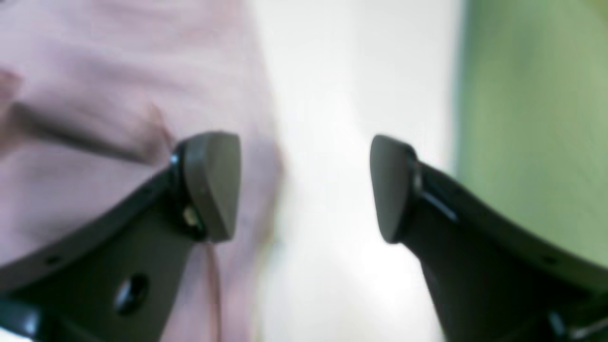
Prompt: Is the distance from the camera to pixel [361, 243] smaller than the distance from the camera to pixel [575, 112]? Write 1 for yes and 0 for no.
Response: 1

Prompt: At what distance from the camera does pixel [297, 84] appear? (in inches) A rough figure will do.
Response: 8 inches

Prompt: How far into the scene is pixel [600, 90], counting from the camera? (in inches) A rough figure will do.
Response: 10 inches

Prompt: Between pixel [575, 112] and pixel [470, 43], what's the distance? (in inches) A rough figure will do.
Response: 5 inches

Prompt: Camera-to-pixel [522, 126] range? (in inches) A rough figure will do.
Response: 9 inches

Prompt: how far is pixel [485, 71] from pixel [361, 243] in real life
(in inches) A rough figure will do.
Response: 7 inches

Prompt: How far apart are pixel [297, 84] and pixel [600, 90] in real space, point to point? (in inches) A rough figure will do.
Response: 11 inches

